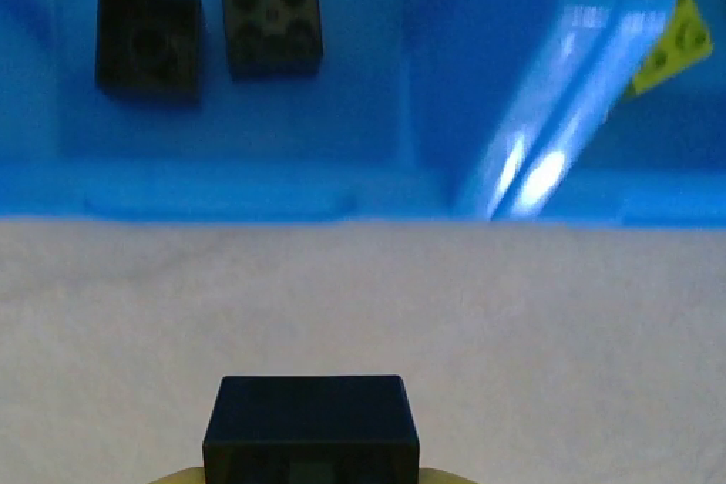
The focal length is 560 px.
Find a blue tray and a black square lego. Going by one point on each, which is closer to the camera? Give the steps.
Blue tray: pixel (476, 64), depth ≈ 13.9 cm
Black square lego: pixel (150, 32), depth ≈ 17.8 cm
Compare the depths: 13.9 < 17.8
Closer to the camera: blue tray
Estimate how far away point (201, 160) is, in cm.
20.2
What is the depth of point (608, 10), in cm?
10.1
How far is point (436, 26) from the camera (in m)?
0.171
